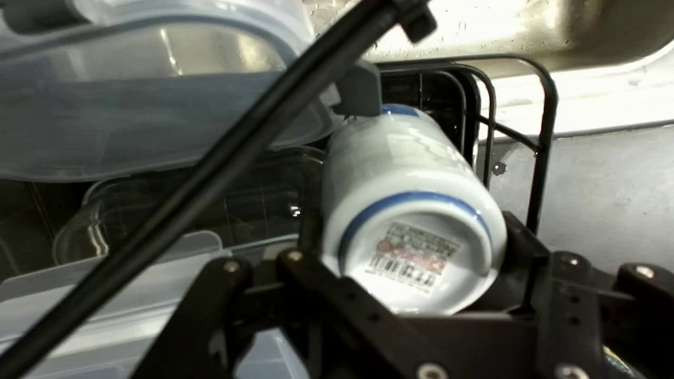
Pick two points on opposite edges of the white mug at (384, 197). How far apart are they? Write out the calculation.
Real span ≈ 9.6 cm
Endpoints: (335, 134), (468, 305)
Span in the image = √((468 - 335)² + (305 - 134)²) = 217 px
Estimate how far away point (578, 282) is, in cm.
10.7
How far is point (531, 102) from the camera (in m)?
0.280
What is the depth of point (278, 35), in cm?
11.5
